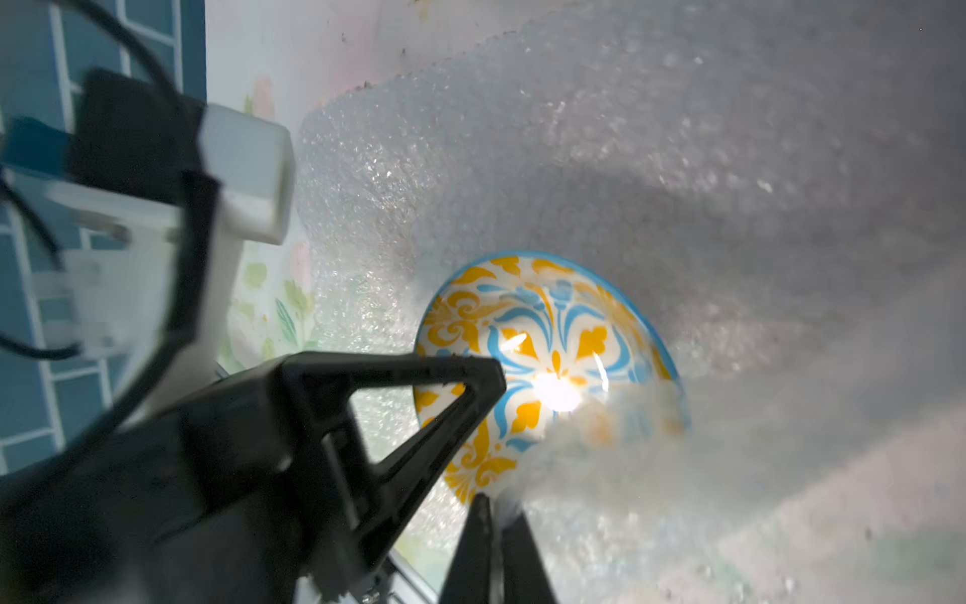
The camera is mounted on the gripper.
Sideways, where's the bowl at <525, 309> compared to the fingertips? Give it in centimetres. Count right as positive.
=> 1.8
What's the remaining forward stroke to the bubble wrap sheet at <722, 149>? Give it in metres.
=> 0.087
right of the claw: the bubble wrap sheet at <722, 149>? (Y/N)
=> Y
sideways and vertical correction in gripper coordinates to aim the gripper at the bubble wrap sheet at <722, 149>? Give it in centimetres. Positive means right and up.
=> [9.5, 8.0]
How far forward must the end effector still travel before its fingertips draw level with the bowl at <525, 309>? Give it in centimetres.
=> 8.2
